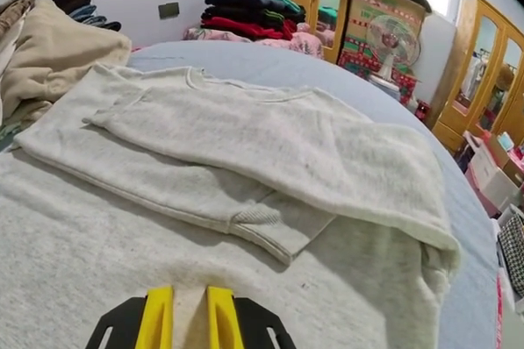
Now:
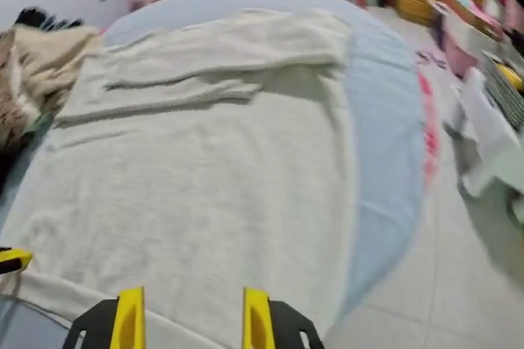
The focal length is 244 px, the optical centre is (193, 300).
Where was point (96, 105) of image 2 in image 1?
[61, 146]
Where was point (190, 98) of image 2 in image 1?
[182, 209]
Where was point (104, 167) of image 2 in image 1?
[15, 271]
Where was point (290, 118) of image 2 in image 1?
[337, 336]
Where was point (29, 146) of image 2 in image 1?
out of view
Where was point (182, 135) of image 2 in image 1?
[141, 285]
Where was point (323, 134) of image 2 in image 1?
out of view
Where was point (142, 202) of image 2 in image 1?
out of view
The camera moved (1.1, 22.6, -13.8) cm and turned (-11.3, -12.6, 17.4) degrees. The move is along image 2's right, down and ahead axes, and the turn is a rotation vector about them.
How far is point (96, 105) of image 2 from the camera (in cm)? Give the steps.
Match in image 1: (61, 146)
Lens distortion: too large to triangulate
Depth by eye ≈ 46.1 cm
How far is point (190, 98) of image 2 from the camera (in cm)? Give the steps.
Match in image 1: (182, 209)
Lens distortion: too large to triangulate
Depth by eye ≈ 34.8 cm
